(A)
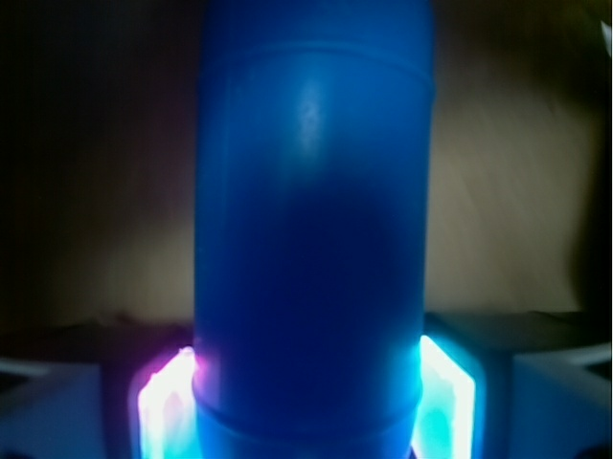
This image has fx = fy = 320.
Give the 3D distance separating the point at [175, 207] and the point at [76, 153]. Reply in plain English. I get 2.9 centimeters.
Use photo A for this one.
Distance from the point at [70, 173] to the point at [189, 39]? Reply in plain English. About 4.6 centimeters apart.
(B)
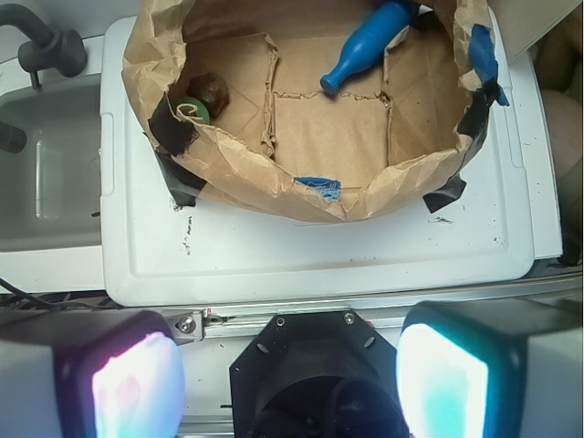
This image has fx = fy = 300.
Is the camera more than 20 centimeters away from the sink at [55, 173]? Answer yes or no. Yes
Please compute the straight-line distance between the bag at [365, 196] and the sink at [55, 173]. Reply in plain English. About 33.0 centimeters.
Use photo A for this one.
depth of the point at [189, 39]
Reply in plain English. That's 7.9 centimeters.
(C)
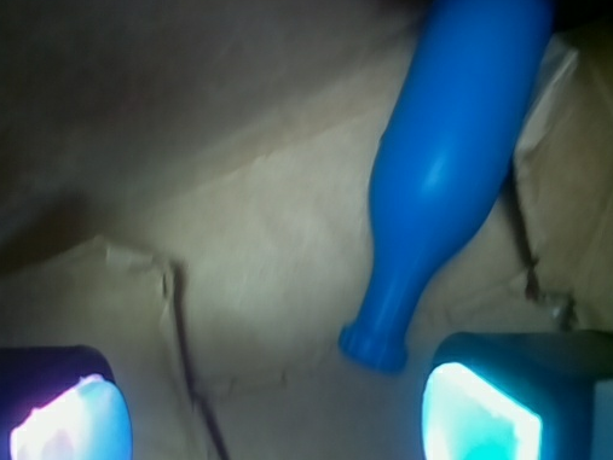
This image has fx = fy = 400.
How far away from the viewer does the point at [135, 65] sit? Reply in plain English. It's roughly 10.1 centimeters from the lens.
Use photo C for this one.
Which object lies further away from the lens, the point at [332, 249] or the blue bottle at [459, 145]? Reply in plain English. I'd go with the point at [332, 249].
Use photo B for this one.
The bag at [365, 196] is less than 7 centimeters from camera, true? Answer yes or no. No
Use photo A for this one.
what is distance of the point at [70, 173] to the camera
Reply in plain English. 7.5 centimeters.
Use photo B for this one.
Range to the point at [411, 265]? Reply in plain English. The depth is 26.5 centimeters.
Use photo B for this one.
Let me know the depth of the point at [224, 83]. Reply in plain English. Somewhere near 26.7 centimeters.
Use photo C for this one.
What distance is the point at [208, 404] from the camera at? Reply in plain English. About 11.4 centimeters from the camera.
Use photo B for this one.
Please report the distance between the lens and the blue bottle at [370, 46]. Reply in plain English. The depth is 25.6 centimeters.
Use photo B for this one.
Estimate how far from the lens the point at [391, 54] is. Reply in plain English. Estimated at 26.6 centimeters.
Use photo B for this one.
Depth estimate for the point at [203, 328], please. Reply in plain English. The depth is 26.3 centimeters.
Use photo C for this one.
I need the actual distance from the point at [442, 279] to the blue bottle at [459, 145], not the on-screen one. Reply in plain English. roughly 4.1 centimeters
